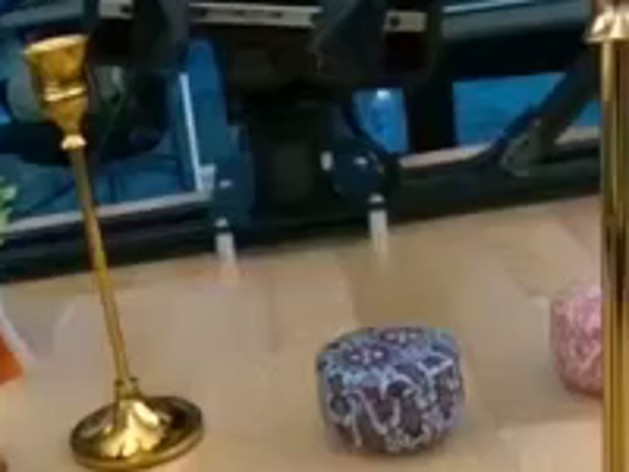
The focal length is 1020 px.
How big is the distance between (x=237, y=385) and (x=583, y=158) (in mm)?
362

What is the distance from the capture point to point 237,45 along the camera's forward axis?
580mm

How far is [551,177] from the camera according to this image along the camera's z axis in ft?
2.567

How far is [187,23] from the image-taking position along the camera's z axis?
1.775ft

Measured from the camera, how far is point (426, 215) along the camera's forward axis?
0.779m

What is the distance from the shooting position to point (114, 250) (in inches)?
30.40

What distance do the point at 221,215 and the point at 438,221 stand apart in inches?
6.06

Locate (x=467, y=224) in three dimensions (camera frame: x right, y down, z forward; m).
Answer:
(0.101, -0.005, 0.756)

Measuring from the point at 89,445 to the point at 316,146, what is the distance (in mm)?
324

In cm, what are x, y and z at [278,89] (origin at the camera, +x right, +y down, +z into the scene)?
(-2.7, -9.6, 70.6)

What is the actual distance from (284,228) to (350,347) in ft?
0.956

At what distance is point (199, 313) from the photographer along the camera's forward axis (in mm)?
658

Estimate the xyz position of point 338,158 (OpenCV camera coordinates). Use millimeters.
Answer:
(13, -53, 762)

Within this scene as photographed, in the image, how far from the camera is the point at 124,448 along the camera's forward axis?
47.8 cm

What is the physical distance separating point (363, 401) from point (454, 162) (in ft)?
1.308

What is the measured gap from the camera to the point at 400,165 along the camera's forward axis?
831 mm

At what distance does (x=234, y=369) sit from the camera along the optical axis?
0.568m
